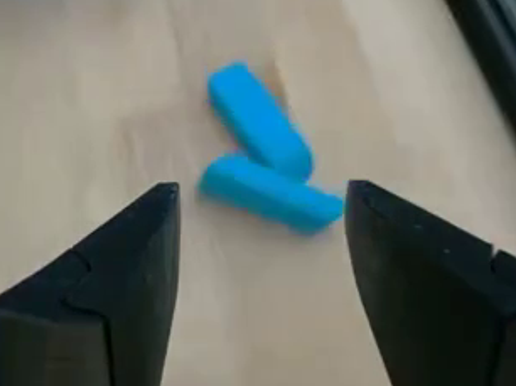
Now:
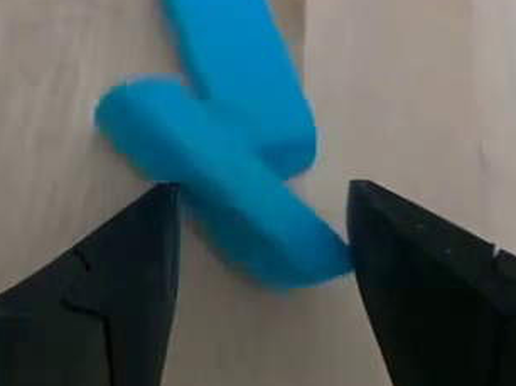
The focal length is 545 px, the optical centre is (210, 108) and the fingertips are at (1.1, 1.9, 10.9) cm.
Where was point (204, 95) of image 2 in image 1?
[257, 151]
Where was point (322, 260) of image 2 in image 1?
[338, 210]
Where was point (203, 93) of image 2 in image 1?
[256, 150]
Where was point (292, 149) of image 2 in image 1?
[304, 162]
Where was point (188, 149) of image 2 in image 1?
[252, 187]
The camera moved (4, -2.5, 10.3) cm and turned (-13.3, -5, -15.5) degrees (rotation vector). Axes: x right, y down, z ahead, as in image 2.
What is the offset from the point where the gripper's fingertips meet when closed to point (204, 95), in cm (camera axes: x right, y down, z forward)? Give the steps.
In image 1: (257, 151)
Lens distortion: small
Without the rotation = (257, 151) rotated by (13.3, 5, 15.5) degrees = (309, 43)
Disparity in x = 309 - 204 = 105 px
Pixels from centre = 309 - 210 = 99 px
Depth = (focal length × move right - pixels from centre × move ahead) / disparity = (545 × 4 - 99 × 10.3) / 105 = (2180 - 1019.7) / 105 = 1160.3 / 105 = 11.1 cm
Right of the camera = (x - centre x) × depth / focal length = (204 - 210) × 11.1 / 545 = -0.1 cm
Down from the camera = (y - centre y) × depth / focal length = (95 - 108) × 11.1 / 545 = -0.3 cm
From the fingertips = (right, down, depth) - fingertips = (-0.1, -0.3, 11.1) - (1.1, 1.9, 10.9) = (-1.2, -2.2, 0.2) cm
Is that point where the fingertips would close? no
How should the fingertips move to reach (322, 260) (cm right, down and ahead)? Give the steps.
In image 1: (338, 210)
Lens distortion: small
Without the rotation = (338, 210) rotated by (13.3, 5, 15.5) degrees = (370, 121)
Disparity in y = 121 - 260 = -139 px
Pixels from centre = 121 - 108 = 13 px
Depth = (focal length × move down - pixels from centre × move ahead) / disparity = (545 × (-2.5) - 13 × 10.3) / (-139) = (-1362.5 - 133.9) / (-139) = -1496.4 / (-139) = 10.8 cm
Right of the camera = (x - centre x) × depth / focal length = (322 - 210) × 10.8 / 545 = 2.2 cm
Down from the camera = (y - centre y) × depth / focal length = (260 - 108) × 10.8 / 545 = 3.0 cm
From the fingertips = (right, down, depth) - fingertips = (2.2, 3.0, 10.8) - (1.1, 1.9, 10.9) = (1.1, 1.1, -0.1) cm
Is that point where the fingertips would close? maybe
